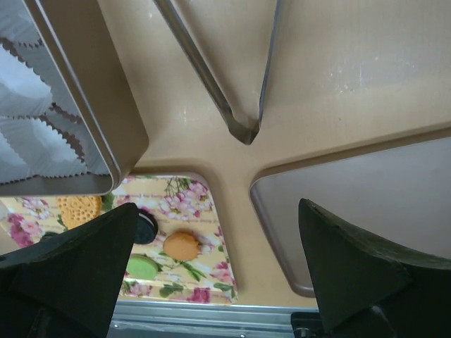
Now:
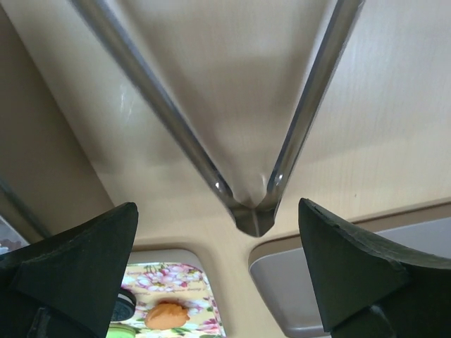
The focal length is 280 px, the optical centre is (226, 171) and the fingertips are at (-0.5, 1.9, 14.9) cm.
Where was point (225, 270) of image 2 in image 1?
[232, 200]
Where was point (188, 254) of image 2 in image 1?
[199, 176]
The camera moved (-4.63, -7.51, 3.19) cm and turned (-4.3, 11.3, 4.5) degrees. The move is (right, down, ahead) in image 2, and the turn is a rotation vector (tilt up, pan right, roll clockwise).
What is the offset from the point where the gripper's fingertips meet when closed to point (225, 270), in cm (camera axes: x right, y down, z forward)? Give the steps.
Same point in image 1: (232, 200)
Lens distortion: small
Without the rotation = (232, 200) rotated by (4.3, -11.3, -4.5) degrees = (178, 181)
Disparity in y = 181 − 270 = -89 px
Pixels from centre = 181 − 171 = 10 px
Depth = (focal length × move down − pixels from centre × move ahead) ÷ disparity = (280 × (-7.51) − 10 × 3.19) ÷ (-89) = (-2102.8 − 31.9) ÷ (-89) = -2134.7 ÷ (-89) = 24.0 cm
Right of the camera = (x − centre x) × depth ÷ focal length = (225 − 226) × 24.0 ÷ 280 = -0.1 cm
Down from the camera = (y − centre y) × depth ÷ focal length = (270 − 171) × 24.0 ÷ 280 = 8.5 cm
Offset = (right, down, depth) − fingertips = (-0.1, 8.5, 24.0) − (-0.5, 1.9, 14.9) = (0.4, 6.6, 9.1) cm
Would the fingertips close on that exact spot? no
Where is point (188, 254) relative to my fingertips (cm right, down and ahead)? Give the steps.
Same point in image 1: (199, 176)
Lens distortion: small
Without the rotation = (199, 176) rotated by (4.3, -11.3, -4.5) degrees = (141, 159)
Disparity in y = 159 − 254 = -95 px
Pixels from centre = 159 − 171 = -12 px
Depth = (focal length × move down − pixels from centre × move ahead) ÷ disparity = (280 × (-7.51) − (-12) × 3.19) ÷ (-95) = (-2102.8 − (-38.28)) ÷ (-95) = -2064.52 ÷ (-95) = 21.7 cm
Right of the camera = (x − centre x) × depth ÷ focal length = (188 − 226) × 21.7 ÷ 280 = -2.9 cm
Down from the camera = (y − centre y) × depth ÷ focal length = (254 − 171) × 21.7 ÷ 280 = 6.4 cm
Offset = (right, down, depth) − fingertips = (-2.9, 6.4, 21.7) − (-0.5, 1.9, 14.9) = (-2.4, 4.5, 6.8) cm
Would the fingertips close on that exact spot? no
